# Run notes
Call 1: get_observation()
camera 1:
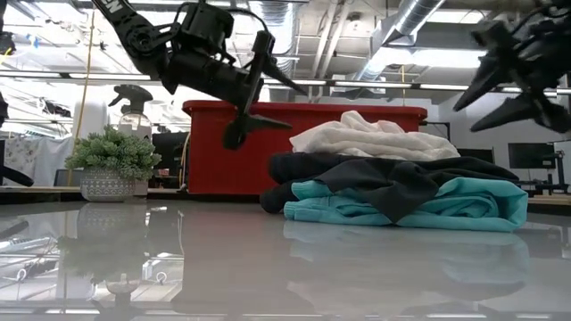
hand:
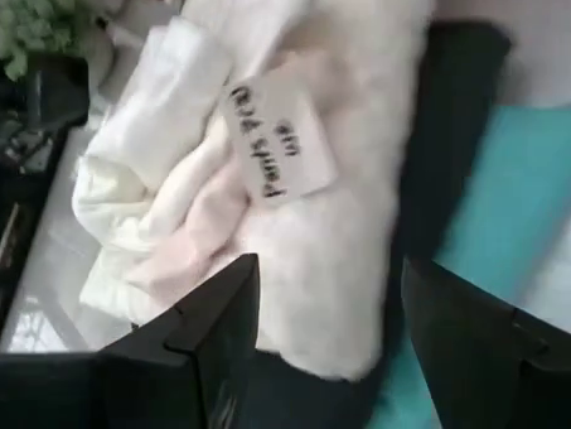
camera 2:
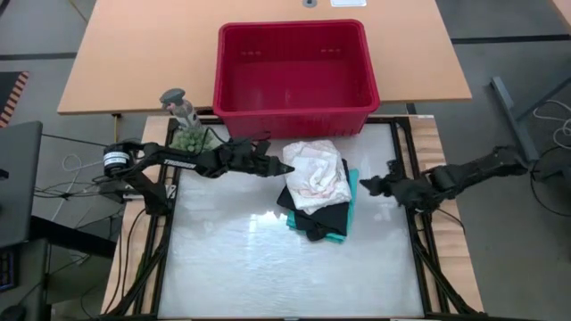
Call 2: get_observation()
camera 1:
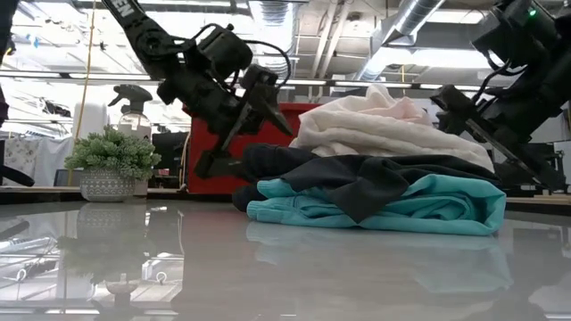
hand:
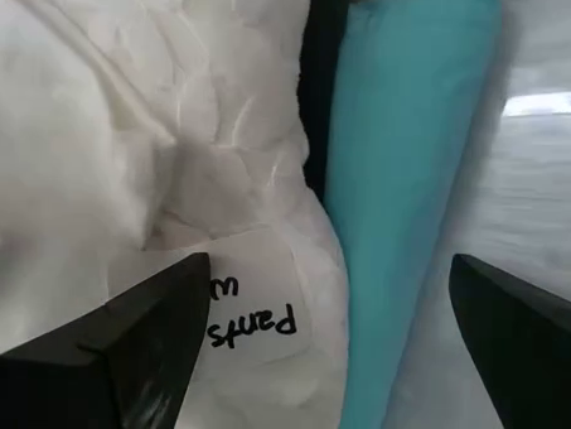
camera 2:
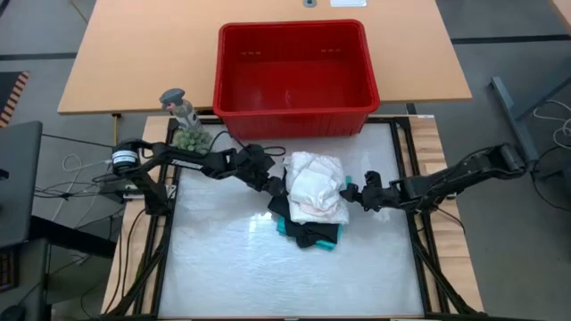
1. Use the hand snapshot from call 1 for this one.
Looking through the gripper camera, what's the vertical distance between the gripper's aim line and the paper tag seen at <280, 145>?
Nudge it 1.6 centimeters up.
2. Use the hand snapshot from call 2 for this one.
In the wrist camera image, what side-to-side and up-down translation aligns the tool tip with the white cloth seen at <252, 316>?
2.0 centimeters to the left and 0.8 centimeters down should do it.
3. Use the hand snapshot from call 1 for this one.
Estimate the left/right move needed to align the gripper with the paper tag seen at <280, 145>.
It's 1.5 centimeters to the left.
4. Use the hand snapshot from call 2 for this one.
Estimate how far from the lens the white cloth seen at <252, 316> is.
That's 10.5 centimeters.
